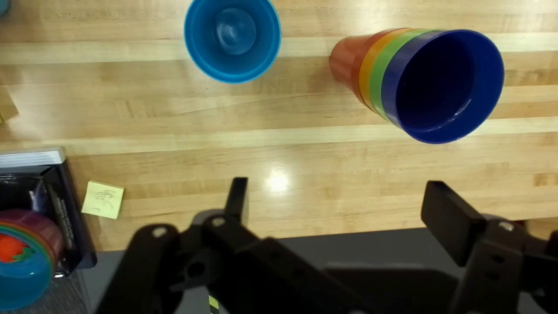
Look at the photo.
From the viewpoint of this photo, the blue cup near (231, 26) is 423 millimeters away.
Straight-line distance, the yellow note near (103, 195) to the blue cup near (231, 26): 315 millimeters.
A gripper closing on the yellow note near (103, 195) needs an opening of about 52 millimeters.
